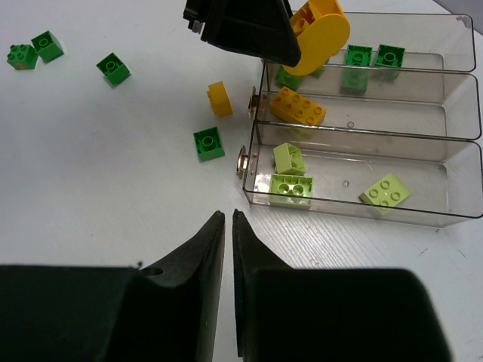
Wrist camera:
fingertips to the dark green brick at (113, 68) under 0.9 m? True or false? True.
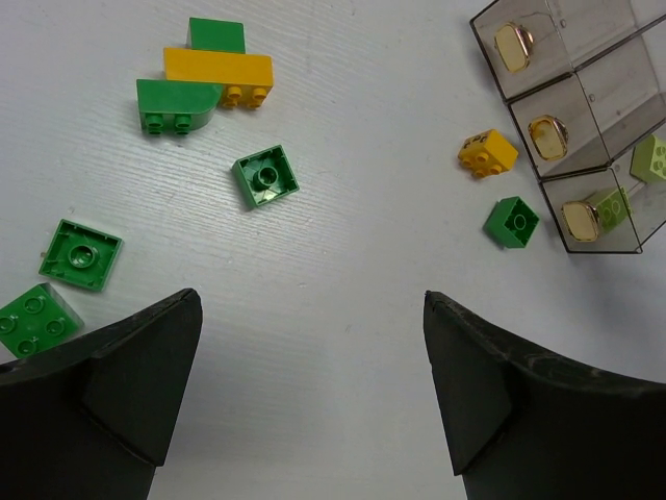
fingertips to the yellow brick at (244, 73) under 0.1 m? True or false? False.
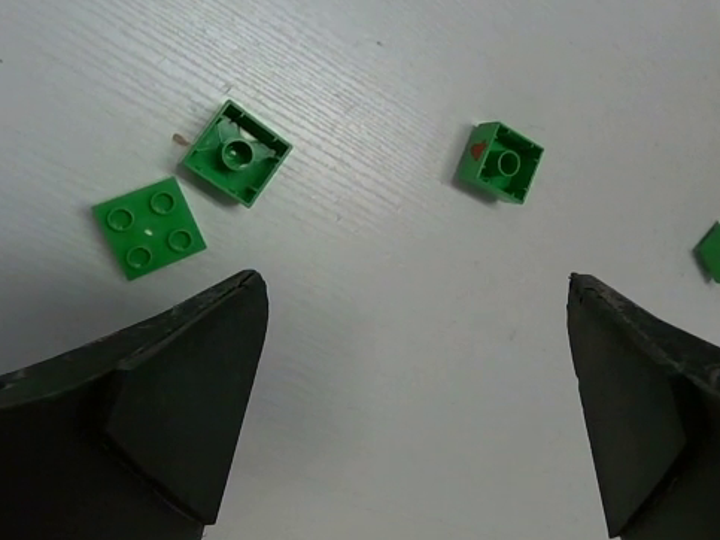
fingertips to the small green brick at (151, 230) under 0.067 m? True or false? False.
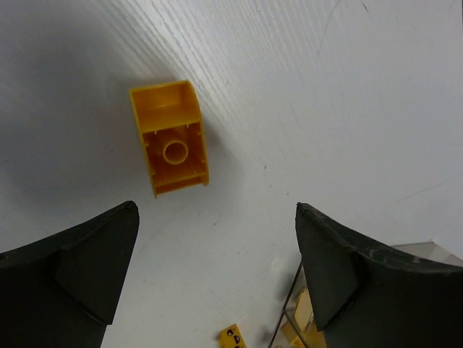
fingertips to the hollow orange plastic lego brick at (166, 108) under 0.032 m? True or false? False.
